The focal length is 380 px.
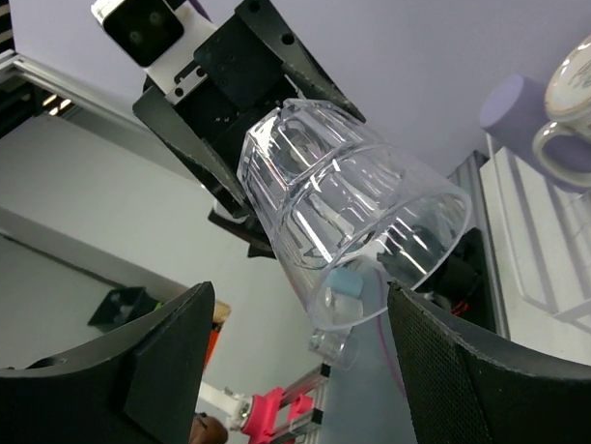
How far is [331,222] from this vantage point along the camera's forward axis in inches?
5.71

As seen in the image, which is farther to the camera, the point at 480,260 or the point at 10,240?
the point at 10,240

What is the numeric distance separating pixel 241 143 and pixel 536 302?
0.258 metres

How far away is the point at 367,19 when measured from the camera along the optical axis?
0.606 metres

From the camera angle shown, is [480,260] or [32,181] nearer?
[480,260]

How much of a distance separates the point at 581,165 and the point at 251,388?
2.012 meters

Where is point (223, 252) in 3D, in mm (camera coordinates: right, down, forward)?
(-463, 200, 2452)

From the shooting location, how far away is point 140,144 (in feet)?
9.246

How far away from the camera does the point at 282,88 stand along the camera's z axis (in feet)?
0.859

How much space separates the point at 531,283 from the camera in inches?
12.21

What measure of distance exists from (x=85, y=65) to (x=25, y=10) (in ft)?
0.402

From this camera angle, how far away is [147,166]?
8.630ft

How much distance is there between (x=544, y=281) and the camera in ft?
1.040

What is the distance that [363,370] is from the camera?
2.492 ft

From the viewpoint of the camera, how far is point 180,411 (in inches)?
4.28

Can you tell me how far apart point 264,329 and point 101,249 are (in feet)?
3.451

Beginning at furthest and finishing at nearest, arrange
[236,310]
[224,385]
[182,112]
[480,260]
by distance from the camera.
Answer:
1. [236,310]
2. [224,385]
3. [480,260]
4. [182,112]

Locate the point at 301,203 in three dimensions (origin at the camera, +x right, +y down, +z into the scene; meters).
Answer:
(0.003, -0.007, 0.153)

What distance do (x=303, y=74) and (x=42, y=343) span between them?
244.2 cm

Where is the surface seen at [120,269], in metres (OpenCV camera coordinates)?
(-1.054, 0.285, 2.285)

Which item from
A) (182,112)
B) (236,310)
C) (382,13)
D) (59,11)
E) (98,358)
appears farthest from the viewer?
(236,310)

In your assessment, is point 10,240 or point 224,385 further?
point 10,240

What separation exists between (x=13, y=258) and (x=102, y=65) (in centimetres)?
206.5
